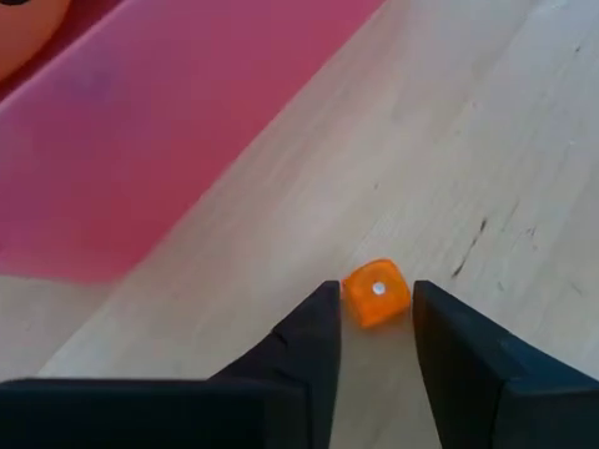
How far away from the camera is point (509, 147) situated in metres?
0.14

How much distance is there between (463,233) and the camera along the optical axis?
123 mm

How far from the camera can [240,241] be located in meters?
0.12

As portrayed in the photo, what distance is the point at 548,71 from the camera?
0.485 feet

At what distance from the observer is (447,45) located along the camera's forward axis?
0.498 ft

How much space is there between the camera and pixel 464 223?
0.12 meters

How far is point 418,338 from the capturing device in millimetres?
96

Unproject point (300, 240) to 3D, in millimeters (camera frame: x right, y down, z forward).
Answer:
(1, 5, 122)

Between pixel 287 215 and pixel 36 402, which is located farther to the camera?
pixel 287 215

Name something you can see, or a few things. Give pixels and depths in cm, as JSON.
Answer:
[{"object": "tiny orange die", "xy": [376, 293], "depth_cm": 10.6}]

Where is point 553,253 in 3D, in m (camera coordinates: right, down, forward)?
(0.080, 0.009, 0.120)

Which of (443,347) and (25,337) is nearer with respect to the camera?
(443,347)

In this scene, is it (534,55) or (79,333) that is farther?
(534,55)

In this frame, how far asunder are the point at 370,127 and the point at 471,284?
6.1 centimetres

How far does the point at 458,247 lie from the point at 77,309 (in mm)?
111

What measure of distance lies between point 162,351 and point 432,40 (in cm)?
14.3

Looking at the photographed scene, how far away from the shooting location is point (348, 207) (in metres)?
0.13

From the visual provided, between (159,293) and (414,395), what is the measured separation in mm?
75
